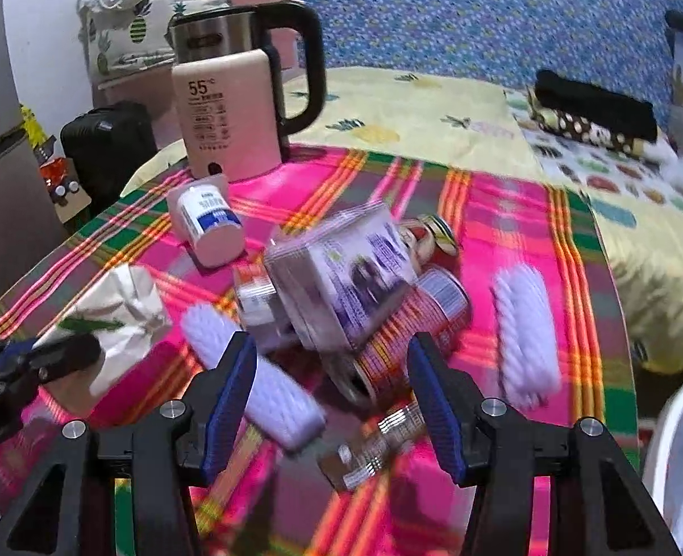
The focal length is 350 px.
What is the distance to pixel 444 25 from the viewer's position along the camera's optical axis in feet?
3.338

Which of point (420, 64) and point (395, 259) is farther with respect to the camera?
point (420, 64)

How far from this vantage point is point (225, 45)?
0.316 metres

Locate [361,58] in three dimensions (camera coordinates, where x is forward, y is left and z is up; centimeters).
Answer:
(121.9, -8.8, 87.8)

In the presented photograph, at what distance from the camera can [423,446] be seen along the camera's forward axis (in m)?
0.175

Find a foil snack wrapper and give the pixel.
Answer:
[377,446]

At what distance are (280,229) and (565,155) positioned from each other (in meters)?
0.738

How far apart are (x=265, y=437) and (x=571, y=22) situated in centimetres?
146.5

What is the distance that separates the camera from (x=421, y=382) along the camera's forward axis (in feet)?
0.342

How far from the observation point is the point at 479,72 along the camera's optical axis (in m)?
1.087

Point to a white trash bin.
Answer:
[677,423]

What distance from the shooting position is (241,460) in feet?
0.559

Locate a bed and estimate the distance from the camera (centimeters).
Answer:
(428, 116), 84.1 centimeters

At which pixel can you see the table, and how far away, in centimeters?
(507, 218), 33.5 centimeters

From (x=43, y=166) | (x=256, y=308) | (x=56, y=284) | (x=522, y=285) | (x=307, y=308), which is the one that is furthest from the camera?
(x=43, y=166)

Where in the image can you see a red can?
[411,326]

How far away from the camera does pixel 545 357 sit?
178 millimetres

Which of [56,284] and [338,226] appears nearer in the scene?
[338,226]

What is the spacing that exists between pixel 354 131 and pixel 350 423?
684 mm

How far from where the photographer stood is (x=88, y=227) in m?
0.345

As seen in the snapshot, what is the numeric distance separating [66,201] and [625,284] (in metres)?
1.371

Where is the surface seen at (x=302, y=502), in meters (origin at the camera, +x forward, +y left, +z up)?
(0.154, 0.019, -0.116)
